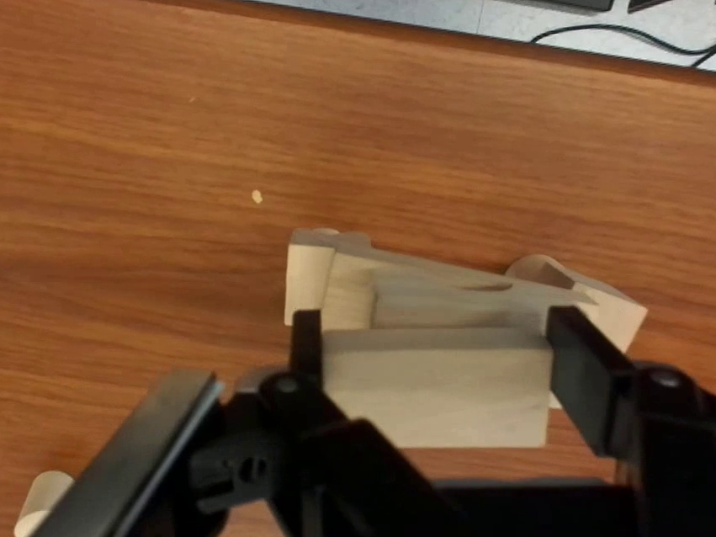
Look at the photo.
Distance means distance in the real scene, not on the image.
The straight-line distance between the point at (243, 513) and the point at (265, 512) is 1.1 cm.
Measured point to point, the point at (140, 311) and the point at (95, 225) are 4.4 cm apart.
From the lens, the point at (95, 225) is about 27.6 cm away.
The point at (631, 212) is at a depth of 27.8 cm.
Checking the point at (168, 61) against the point at (265, 512), the farther from the camera turns out to be the point at (265, 512).
The point at (243, 513) is at a depth of 31.5 cm.
A straight line from the point at (168, 61) to the point at (411, 302) would be 15.7 cm long.
